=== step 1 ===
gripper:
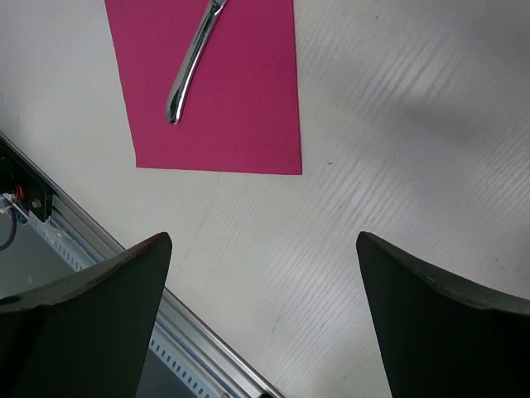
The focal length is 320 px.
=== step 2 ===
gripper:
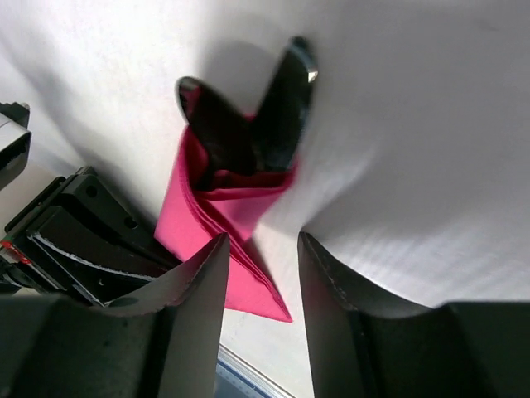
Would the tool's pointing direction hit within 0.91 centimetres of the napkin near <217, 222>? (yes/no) No.
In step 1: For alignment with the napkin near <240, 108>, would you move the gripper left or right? Left.
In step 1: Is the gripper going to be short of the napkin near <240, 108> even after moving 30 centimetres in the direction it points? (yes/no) No.
